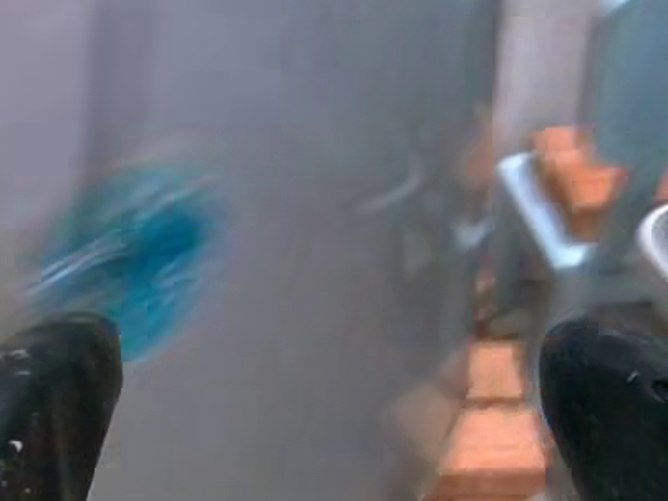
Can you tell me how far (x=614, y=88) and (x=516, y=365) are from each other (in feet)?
1.175

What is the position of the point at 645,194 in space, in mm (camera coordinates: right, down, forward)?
(323, -56, 732)

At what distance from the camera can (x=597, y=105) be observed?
641 mm

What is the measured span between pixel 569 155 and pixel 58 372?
3.009 feet

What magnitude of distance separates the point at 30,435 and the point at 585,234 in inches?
33.32

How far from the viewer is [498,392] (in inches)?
32.21

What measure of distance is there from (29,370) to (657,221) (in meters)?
0.723

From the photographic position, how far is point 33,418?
2.58 inches

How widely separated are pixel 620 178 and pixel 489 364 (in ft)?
0.873

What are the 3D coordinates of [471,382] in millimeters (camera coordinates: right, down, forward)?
(165, 160, 820)

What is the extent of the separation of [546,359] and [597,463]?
20 mm

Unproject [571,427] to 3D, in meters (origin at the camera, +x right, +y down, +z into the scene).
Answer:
(0.033, 0.025, 0.094)

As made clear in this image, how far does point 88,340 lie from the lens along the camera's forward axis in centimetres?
8.5

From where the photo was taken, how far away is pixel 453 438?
2.578 ft

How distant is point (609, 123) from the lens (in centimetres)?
65.4

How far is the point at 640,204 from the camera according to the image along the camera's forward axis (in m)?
0.742

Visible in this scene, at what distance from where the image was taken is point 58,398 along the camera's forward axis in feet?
0.235

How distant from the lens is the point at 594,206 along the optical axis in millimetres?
829
